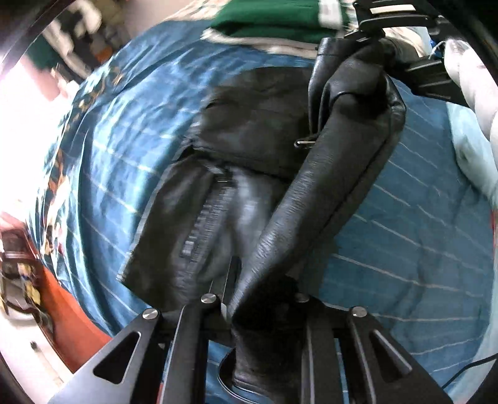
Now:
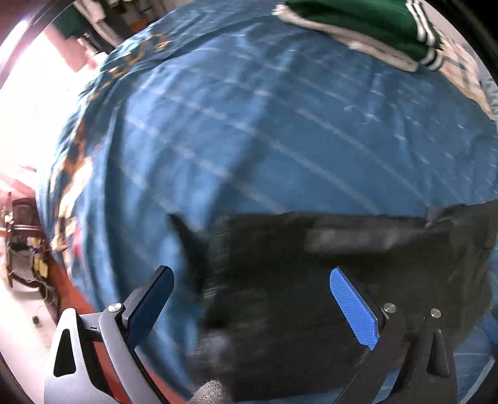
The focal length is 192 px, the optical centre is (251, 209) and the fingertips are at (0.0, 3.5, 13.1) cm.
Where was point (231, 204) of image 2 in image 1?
[158, 189]
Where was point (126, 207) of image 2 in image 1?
[94, 206]
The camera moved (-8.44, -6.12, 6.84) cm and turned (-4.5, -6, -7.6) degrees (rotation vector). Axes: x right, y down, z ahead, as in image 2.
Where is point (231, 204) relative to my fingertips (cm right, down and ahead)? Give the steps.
In image 1: (158, 189)
Lens distortion: too large to triangulate
Estimated depth ~ 21.5 cm
Right of the camera = (x - centre x) * depth / focal length = (231 - 251) * 21.5 / 192 = -2.2 cm
Down from the camera = (y - centre y) * depth / focal length = (204 - 209) * 21.5 / 192 = -0.6 cm
From the fingertips = (right, down, depth) - fingertips = (-2.2, -0.6, 21.5) - (0.0, 3.5, 13.1) = (-2.2, -4.1, 8.4) cm
Between the fingers? no
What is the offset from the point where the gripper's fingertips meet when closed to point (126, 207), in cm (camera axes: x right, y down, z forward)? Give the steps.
In image 1: (94, 206)
Lens distortion: too large to triangulate
Estimated depth ~ 22.6 cm
Right of the camera ~ -17.3 cm
Down from the camera ~ -0.4 cm
From the fingertips = (right, down, depth) - fingertips = (-17.3, -0.4, 22.6) - (0.0, 3.5, 13.1) = (-17.3, -3.9, 9.5) cm
Between the fingers? no
